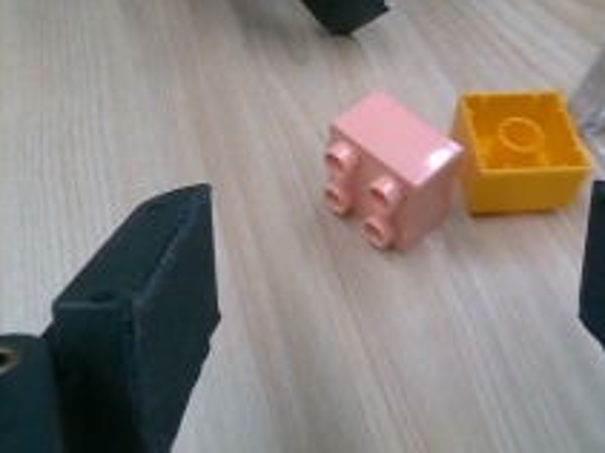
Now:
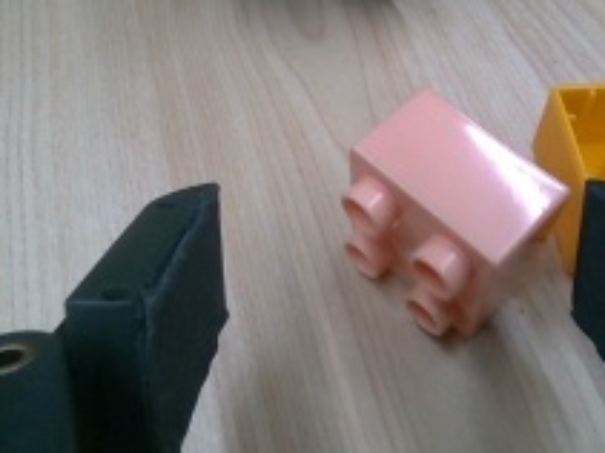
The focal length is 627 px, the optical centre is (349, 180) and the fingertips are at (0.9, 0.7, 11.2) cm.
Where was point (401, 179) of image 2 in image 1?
[362, 140]
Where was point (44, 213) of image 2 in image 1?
[112, 174]
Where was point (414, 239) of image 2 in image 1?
[369, 178]
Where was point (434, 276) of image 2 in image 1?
[381, 198]
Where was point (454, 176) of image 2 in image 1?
[395, 139]
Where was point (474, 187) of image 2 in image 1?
[407, 145]
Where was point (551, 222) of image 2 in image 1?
[455, 167]
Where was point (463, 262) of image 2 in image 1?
[398, 188]
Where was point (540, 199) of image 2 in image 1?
[446, 152]
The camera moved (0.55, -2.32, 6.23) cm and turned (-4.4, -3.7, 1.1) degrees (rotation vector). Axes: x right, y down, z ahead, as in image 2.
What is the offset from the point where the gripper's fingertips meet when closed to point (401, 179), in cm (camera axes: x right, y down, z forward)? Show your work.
In image 1: (362, 140)
Lens distortion: small
With the camera's turn undone = (362, 140) rotated by (4.4, 3.7, -1.1) degrees = (402, 90)
Shift in y = 90 - 179 = -89 px
Pixels from centre = 90 - 180 = -90 px
Depth = (focal length * move down - pixels from centre * move ahead) / shift = (627 * (-2.32) - (-90) * 6.23) / (-89) = (-1454.64 - (-560.7)) / (-89) = -893.94 / (-89) = 10.0 cm
Right of the camera = (x - centre x) * depth / focal length = (401 - 349) * 10.0 / 627 = 0.8 cm
Down from the camera = (y - centre y) * depth / focal length = (179 - 180) * 10.0 / 627 = 0.0 cm
Offset = (right, down, depth) - fingertips = (0.8, 0.0, 10.0) - (0.9, 0.7, 11.2) = (-0.1, -0.7, -1.2) cm
Between the fingers? maybe
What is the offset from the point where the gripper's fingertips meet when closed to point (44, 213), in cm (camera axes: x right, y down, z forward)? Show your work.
In image 1: (112, 174)
Lens distortion: small
With the camera's turn undone = (112, 174) rotated by (4.4, 3.7, -1.1) degrees = (156, 130)
Shift in x = 156 - 44 = 112 px
Pixels from centre = 156 - 349 = -193 px
Depth = (focal length * move right - pixels from centre * move ahead) / shift = (627 * 0.55 - (-193) * 6.23) / 112 = (344.85 - (-1202.39)) / 112 = 1547.24 / 112 = 13.8 cm
Right of the camera = (x - centre x) * depth / focal length = (44 - 349) * 13.8 / 627 = -6.7 cm
Down from the camera = (y - centre y) * depth / focal length = (213 - 180) * 13.8 / 627 = 0.7 cm
Offset = (right, down, depth) - fingertips = (-6.7, 0.7, 13.8) - (0.9, 0.7, 11.2) = (-7.6, 0.0, 2.6) cm
Between the fingers? no
